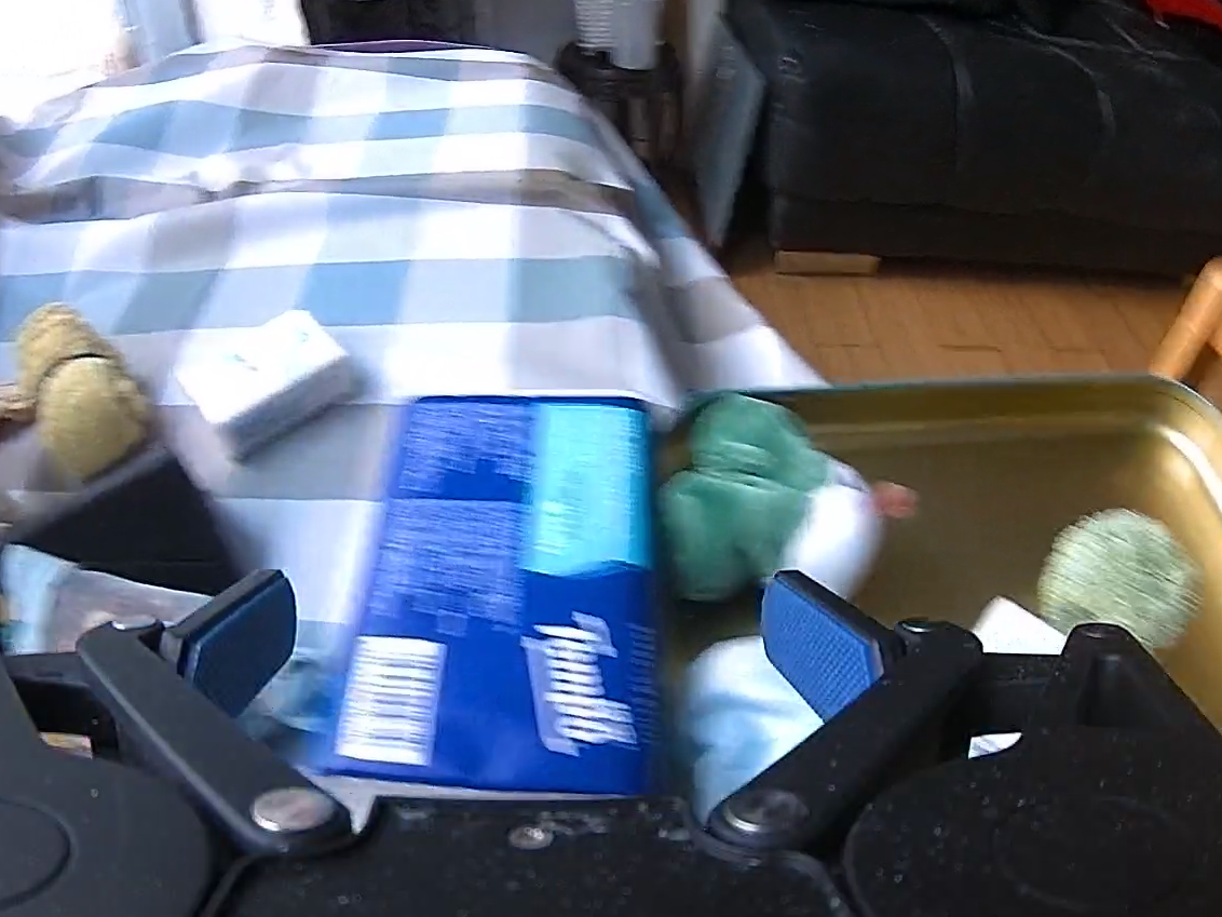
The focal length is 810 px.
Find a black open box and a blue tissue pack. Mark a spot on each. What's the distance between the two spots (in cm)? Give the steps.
Black open box: at (114, 525), depth ~ 27.7 cm
Blue tissue pack: at (515, 567), depth ~ 24.2 cm
Offset in the image plane ~ 15.6 cm
Depth offset = 27.7 - 24.2 = 3.5 cm
Total distance = sqrt(offset in the image plane**2 + depth offset**2) = sqrt(15.6**2 + 3.5**2) = 16.0 cm
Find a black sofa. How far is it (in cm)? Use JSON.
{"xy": [1001, 135], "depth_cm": 86.9}
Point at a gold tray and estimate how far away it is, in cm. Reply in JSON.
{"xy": [1217, 435], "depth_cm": 28.8}
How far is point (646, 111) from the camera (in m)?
1.160
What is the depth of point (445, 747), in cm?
20.0
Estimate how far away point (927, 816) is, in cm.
5.1
